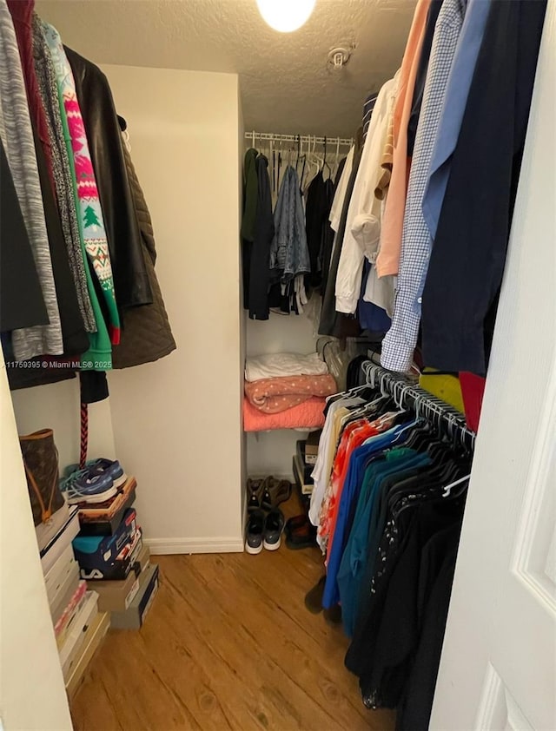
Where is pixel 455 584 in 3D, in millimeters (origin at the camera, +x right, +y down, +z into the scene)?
(334, 413, 666)

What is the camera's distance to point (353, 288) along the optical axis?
1048 millimetres

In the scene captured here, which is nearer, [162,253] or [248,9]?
[248,9]

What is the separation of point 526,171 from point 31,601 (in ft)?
3.40

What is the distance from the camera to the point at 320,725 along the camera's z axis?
1112 millimetres

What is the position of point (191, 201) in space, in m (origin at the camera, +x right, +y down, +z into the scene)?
(-0.36, -0.68, 1.47)

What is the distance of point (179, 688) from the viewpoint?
3.96ft

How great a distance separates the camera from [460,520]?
2.85 feet

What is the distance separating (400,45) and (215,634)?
89.2 inches

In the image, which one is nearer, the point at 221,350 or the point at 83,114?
the point at 83,114

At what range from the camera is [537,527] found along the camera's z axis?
487 mm

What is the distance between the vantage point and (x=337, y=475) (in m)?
1.30

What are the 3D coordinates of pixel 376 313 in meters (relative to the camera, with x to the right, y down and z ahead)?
(0.31, -0.16, 1.13)

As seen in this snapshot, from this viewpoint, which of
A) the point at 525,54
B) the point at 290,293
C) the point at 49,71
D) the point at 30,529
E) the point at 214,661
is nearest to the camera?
the point at 525,54

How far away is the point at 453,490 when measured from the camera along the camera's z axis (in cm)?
94

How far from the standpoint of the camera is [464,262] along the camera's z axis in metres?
0.55

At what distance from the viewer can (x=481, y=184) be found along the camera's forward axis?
0.52m

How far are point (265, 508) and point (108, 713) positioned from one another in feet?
3.54

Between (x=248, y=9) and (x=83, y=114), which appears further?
(x=248, y=9)

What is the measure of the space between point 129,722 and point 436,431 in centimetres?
135

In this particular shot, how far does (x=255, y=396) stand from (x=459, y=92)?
1400 mm

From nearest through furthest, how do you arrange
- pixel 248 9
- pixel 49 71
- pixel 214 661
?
pixel 49 71
pixel 248 9
pixel 214 661

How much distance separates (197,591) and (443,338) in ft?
5.23
